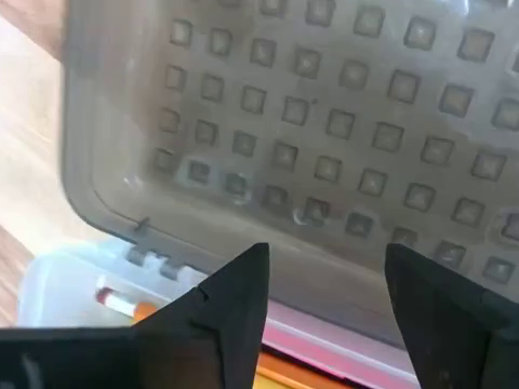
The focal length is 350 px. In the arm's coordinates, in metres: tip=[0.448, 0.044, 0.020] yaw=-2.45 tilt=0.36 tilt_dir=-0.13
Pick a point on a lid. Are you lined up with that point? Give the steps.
Lid: pixel (337, 205)
Spot straight below the gripper: (339, 236)
Error right in the image ≈ -0.001 m
Error up in the image ≈ 0.013 m
Image right, in the arm's axes = (cos(yaw), sin(yaw)) = (cos(-2.45), sin(-2.45)) = (-0.770, -0.638)
Image up, in the arm's axes = (-sin(yaw), cos(yaw)) = (0.638, -0.770)
Move = error right · image right + error up · image up = -0.001 · (-0.770, -0.638) + 0.013 · (0.638, -0.770) = (0.009, -0.009) m
Goal = tip + move = (0.448, 0.044) + (0.009, -0.009) = (0.457, 0.035) m
Length of the move = √(0.009² + (-0.009)²) = 0.013 m
Lined up (within 0.02 m)? 0.013 < 0.02, so yes
